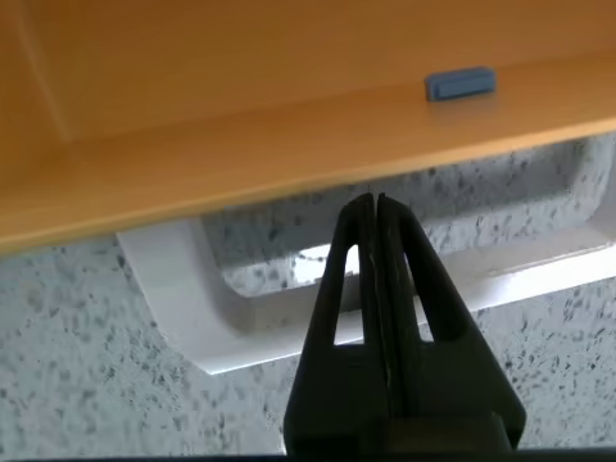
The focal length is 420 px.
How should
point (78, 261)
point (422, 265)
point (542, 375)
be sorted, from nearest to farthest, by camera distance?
1. point (422, 265)
2. point (78, 261)
3. point (542, 375)

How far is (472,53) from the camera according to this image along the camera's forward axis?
3.97 inches

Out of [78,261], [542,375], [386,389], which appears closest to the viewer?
[386,389]

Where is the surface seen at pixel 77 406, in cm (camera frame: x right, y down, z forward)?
(-8.2, 6.2, 15.3)

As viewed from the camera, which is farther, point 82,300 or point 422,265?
point 82,300

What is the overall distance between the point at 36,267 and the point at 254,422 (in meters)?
0.096

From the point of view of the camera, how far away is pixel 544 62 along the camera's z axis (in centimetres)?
10.3

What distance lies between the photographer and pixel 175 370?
0.499ft

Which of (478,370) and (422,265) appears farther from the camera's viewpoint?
(422,265)

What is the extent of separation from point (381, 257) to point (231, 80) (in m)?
0.054

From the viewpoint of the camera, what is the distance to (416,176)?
13.3 centimetres

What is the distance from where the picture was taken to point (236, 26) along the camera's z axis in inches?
3.68

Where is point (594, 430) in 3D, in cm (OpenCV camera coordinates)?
(14.7, 10.2, 20.0)

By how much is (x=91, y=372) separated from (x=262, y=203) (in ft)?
0.280

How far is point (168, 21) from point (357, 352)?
0.080 m

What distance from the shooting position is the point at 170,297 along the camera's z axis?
0.100m

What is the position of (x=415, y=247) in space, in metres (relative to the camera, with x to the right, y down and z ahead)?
(0.026, 0.004, 0.097)

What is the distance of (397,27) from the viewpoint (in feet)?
0.320

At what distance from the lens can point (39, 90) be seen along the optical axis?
9.5cm

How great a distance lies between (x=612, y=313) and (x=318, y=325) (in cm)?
16.0

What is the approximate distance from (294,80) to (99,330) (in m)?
0.104

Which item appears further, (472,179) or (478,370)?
(472,179)

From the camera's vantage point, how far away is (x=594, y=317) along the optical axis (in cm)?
16.9
